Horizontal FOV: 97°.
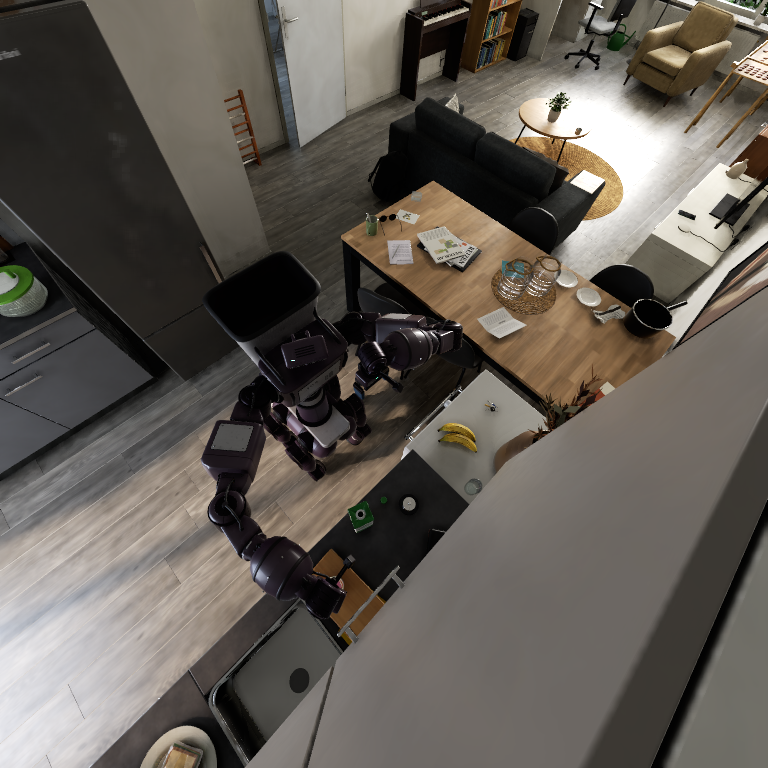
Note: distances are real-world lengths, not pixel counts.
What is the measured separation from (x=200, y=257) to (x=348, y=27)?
11.909ft

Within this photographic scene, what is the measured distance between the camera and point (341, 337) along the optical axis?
127.0 centimetres

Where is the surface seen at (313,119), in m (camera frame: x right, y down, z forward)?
(-0.808, -3.033, 3.892)

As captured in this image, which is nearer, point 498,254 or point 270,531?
point 270,531

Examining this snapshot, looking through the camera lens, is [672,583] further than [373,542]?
No

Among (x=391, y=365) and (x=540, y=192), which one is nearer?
(x=391, y=365)

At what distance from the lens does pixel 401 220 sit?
2.349m

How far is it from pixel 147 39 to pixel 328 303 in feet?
5.775

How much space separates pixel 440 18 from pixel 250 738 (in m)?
6.347

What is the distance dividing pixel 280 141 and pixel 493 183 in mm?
2619

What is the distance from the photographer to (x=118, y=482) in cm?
219.2

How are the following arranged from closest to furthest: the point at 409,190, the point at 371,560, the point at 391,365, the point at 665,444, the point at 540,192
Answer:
the point at 665,444
the point at 391,365
the point at 371,560
the point at 540,192
the point at 409,190

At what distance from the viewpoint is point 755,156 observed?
3.336m

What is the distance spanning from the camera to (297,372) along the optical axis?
1194mm

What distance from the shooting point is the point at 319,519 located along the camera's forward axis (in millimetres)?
2154

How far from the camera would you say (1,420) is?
1839mm

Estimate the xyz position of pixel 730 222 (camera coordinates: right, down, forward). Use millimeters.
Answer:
(3072, -1432, 3009)

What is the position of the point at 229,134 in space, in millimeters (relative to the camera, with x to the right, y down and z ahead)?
(-1020, -1647, 2240)

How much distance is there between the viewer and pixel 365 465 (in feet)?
7.628

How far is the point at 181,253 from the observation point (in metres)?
1.831

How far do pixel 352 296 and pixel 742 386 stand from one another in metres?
2.614

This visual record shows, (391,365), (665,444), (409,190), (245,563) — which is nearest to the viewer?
(665,444)

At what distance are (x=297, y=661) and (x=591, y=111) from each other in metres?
6.745
